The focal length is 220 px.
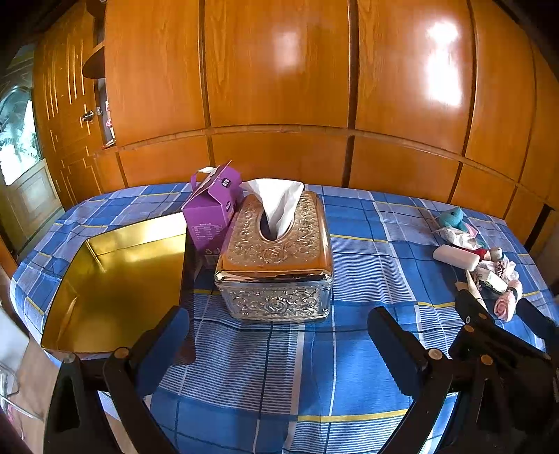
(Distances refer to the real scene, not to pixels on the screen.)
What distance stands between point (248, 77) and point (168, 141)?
0.306 m

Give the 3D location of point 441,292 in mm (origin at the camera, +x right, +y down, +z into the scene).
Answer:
(284, 84, 286)

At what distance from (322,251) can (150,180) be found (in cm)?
68.7

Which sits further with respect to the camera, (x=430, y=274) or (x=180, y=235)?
(x=180, y=235)

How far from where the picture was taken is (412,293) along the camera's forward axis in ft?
0.942

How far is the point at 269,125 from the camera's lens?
50.0 cm

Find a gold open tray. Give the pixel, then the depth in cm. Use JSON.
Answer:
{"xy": [115, 279], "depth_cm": 31.7}

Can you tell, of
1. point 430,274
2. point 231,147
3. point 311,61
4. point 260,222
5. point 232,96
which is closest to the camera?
point 260,222

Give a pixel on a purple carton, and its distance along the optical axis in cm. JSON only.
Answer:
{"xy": [213, 213], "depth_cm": 26.1}

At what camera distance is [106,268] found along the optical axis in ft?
1.115

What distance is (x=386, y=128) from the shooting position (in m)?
0.457

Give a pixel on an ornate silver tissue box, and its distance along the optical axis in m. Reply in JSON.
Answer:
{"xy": [276, 258], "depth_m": 0.205}

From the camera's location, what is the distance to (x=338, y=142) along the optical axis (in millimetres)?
507

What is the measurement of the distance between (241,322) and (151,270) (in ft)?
0.668

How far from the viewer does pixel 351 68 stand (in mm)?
370

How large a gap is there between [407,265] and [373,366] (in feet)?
0.698

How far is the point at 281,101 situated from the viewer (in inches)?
17.86

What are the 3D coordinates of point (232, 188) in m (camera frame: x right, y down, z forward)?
(-0.064, -0.079, 0.295)

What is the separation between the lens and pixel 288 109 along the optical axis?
1.527 feet

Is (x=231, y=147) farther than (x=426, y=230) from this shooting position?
Yes
